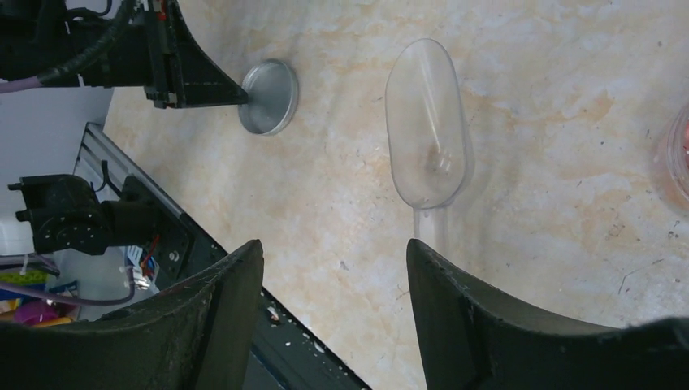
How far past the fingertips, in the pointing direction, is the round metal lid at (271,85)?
~26.6 centimeters.
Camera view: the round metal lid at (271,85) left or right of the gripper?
Left.
